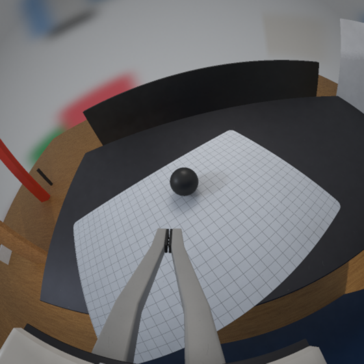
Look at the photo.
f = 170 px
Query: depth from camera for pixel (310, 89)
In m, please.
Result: It's about 0.641 meters away.
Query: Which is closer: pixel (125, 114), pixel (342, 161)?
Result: Pixel (342, 161) is closest.
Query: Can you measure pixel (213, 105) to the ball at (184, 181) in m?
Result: Roughly 0.568 meters.
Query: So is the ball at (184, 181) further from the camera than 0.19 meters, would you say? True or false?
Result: True.
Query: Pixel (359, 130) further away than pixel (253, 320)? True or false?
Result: False.
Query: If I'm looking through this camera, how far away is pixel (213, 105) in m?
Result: It's about 0.720 meters away.
